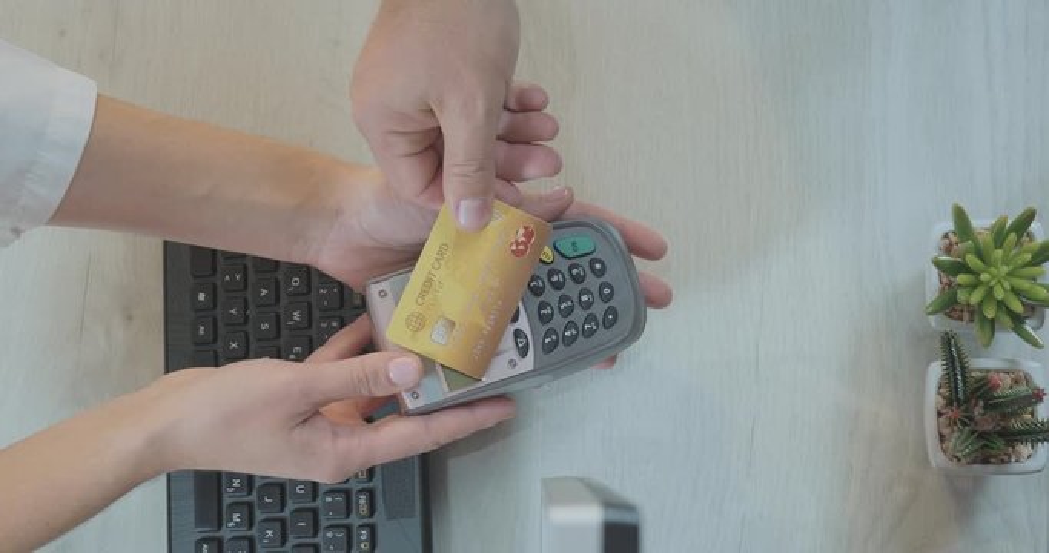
Q1. Tell me the distance from the viewpoint to the gold credit card at pixel (467, 288). I need it in cm. No need to be exact. Leave out the unit.
A1. 74

Q2. Give me the depth of the point at (303, 294). I need it in cm. No need to be exact. Leave out the unit.
A2. 82

Q3. What distance separates the point at (870, 272) from the camera? I need it in cm. No need to be exact. Leave out the unit.
A3. 81

Q4. I want to know how far the point at (782, 469) is from the camera. I need it in cm. No need to be exact. Leave out the unit.
A4. 80

Q5. Please report the distance between the lens and the point at (774, 74). I need it in cm. No need to be exact. Leave out the unit.
A5. 83

